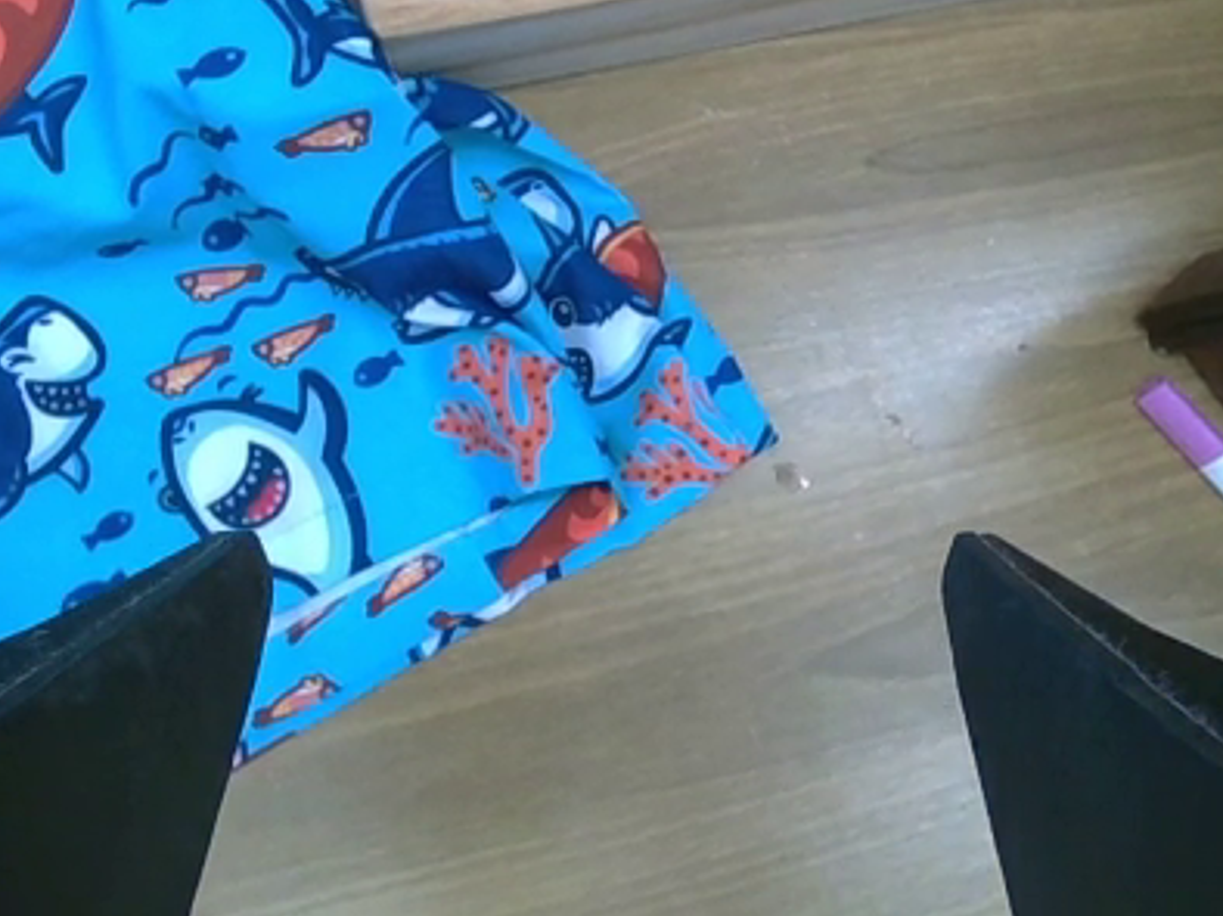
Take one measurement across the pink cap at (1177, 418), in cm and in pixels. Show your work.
True span ≈ 3.2 cm
Edge pixels: (1146, 387), (1216, 457)
Span in the image = √((1216 - 1146)² + (457 - 387)²) = 99 px
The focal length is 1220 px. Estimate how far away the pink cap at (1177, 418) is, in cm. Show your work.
Depth = focal length · true span / span in the image = 1220 · 3.2 / 99 = 39.4 cm
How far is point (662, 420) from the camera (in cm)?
34.6
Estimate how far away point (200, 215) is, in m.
0.332
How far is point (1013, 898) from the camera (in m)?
0.126
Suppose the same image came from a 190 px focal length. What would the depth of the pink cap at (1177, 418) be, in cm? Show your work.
Depth = focal length · true span / span in the image = 190 · 3.2 / 99 = 6.1 cm
